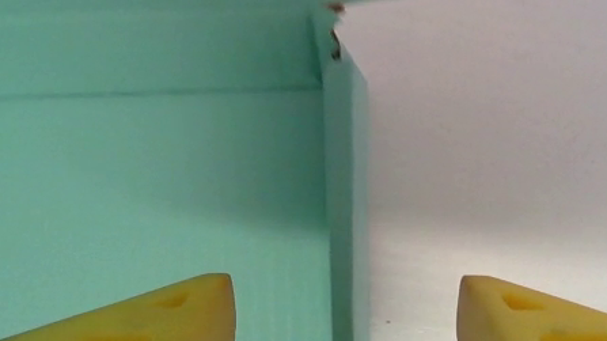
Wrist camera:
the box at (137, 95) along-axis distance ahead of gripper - 2.4 inches
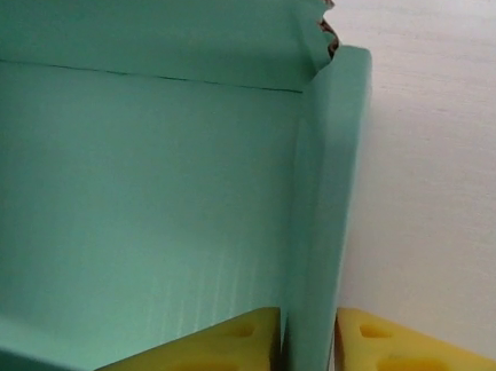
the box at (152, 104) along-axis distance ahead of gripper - 1.6 inches
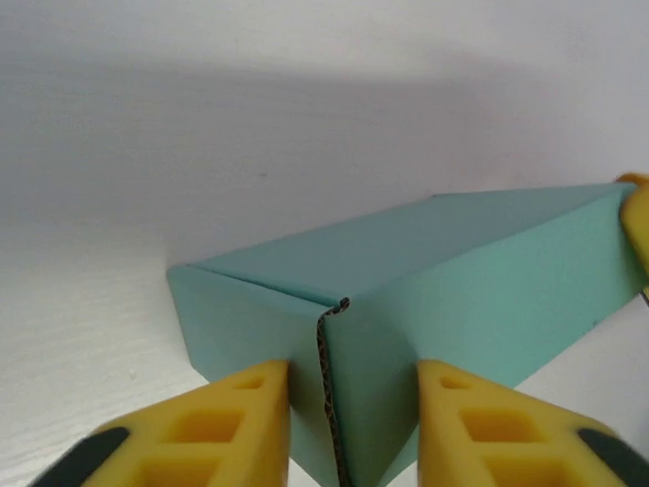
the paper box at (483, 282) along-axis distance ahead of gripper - 0.8 inches
